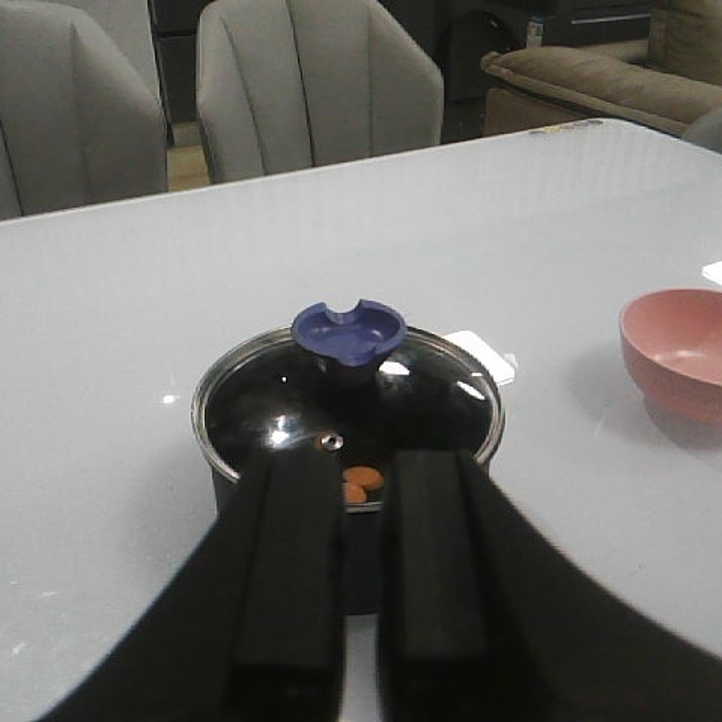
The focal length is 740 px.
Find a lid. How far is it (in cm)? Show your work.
Position in the image: (271, 394)
Edges: (192, 407), (497, 396)
Size in pixels = sqrt((497 - 192)**2 + (407 - 396)**2) = 305 px
Physical size ~ 16.9 cm
Distance from the camera = focal length * physical size / size in pixels = 740 * 16.9 / 305 = 41.0 cm
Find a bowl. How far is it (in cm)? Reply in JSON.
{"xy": [718, 357], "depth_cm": 56.3}
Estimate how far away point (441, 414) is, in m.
0.415
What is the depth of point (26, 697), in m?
0.357
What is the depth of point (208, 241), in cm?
78.9
